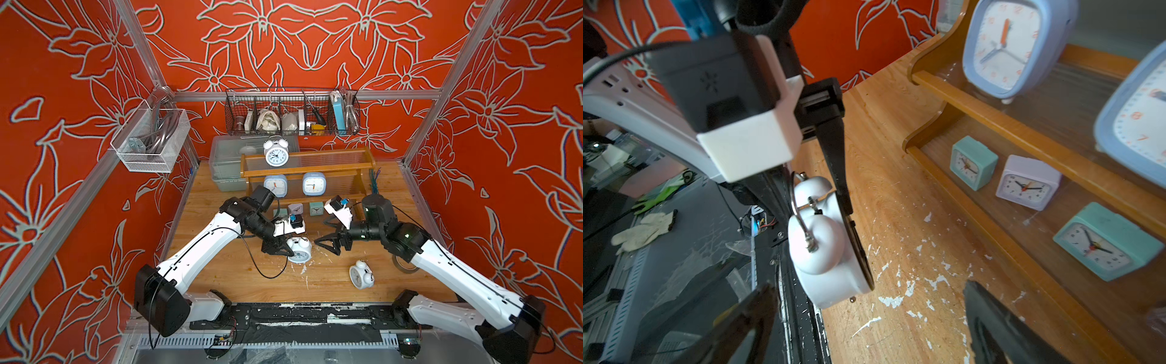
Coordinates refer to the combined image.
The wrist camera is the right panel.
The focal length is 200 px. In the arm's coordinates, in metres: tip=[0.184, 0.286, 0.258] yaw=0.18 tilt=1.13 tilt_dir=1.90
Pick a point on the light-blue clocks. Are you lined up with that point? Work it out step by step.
Light-blue clocks: pixel (1002, 47)
Where the gripper would land if lowered vertically: (923, 326)
Error right in the picture ≈ 0.138 m
Error up in the picture ≈ 0.221 m
Picture right, in the arm's axes = (cos(yaw), sin(yaw)) = (cos(0.18), sin(0.18)) = (0.984, 0.179)
Picture up, in the arm's axes = (-sin(yaw), cos(yaw)) = (-0.179, 0.984)
Move = error right · picture right + error up · picture up = 0.138 · (0.984, 0.179) + 0.221 · (-0.179, 0.984) = (0.096, 0.242) m
Target = tip + move = (0.184, 0.286) + (0.096, 0.242) = (0.280, 0.528) m
Distance to move = √(0.096² + 0.242²) = 0.260 m
Lined up (within 0.02 m)? 0.260 ≥ 0.02, so no
